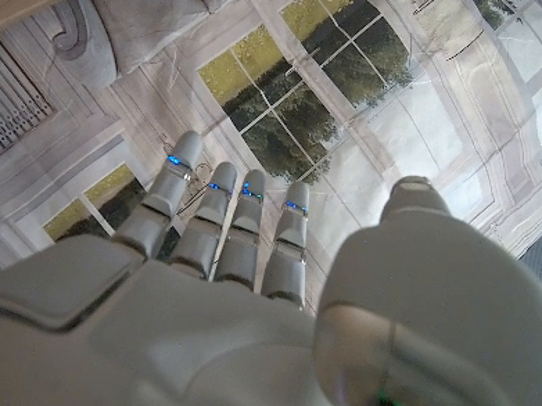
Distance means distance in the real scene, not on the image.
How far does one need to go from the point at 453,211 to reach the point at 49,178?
0.760 meters

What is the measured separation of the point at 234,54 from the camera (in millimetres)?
568

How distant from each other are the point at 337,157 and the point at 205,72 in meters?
0.276

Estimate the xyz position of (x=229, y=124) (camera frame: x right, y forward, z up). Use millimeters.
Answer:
(-77, 559, 132)

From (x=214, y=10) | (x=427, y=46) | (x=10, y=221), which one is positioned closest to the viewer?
(x=10, y=221)

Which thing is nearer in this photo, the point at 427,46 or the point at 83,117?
the point at 83,117

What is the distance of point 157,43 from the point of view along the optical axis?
53.6cm

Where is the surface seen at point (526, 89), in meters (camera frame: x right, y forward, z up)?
(0.526, 0.677, 0.217)

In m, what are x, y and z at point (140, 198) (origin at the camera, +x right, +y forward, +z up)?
(-0.230, 0.529, 0.006)

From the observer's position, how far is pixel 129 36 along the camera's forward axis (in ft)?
1.723

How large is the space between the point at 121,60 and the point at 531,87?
2.673 ft

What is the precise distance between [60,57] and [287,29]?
0.399m

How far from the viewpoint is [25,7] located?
447 millimetres

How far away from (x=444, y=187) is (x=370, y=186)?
0.167 m

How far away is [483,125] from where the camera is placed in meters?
0.653

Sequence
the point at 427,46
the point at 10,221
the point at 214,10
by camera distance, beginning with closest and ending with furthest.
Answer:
1. the point at 10,221
2. the point at 214,10
3. the point at 427,46

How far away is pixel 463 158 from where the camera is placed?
63.8 cm

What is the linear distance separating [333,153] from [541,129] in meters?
0.492

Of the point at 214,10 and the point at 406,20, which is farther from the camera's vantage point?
the point at 406,20

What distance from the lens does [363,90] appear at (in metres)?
0.588

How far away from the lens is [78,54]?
0.502 meters

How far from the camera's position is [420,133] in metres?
0.602

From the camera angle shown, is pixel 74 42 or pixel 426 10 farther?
pixel 426 10
